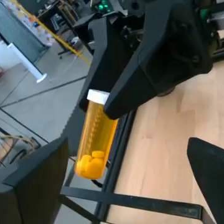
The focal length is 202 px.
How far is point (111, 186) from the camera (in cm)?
42.2
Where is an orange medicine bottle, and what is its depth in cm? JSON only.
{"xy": [94, 140], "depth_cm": 13.7}
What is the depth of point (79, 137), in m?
2.080
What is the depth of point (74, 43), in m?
4.165
